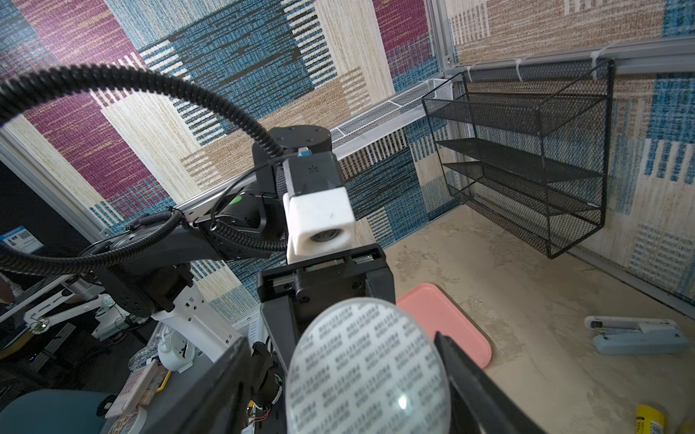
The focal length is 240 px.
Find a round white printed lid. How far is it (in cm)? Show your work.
Pixel: (365, 382)
Edge pixels: (290, 365), (443, 365)
Size in the image = 443 - 290 = 153 px
Real size ≈ 5.3 cm
Depth = focal length * real size / size in the image = 240 * 5.3 / 153 = 8.3 cm
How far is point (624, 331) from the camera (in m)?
0.396
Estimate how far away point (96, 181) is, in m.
0.605
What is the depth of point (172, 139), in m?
0.609
